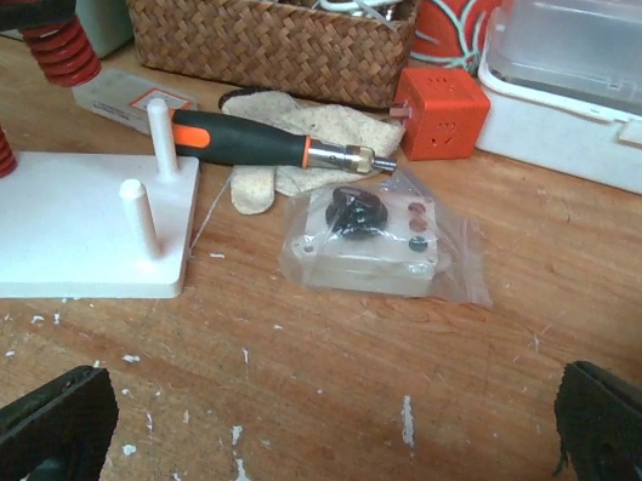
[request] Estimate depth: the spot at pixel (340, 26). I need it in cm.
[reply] Close to 38.7 centimeters.
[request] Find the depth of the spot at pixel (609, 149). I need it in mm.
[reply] The spot at pixel (609, 149) sits about 381 millimeters away.
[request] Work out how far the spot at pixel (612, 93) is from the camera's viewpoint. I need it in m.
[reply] About 0.352 meters from the camera.
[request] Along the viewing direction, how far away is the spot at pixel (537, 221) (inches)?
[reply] About 14.7 inches from the camera.
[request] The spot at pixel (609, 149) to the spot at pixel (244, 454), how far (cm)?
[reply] I get 36.2 centimeters.
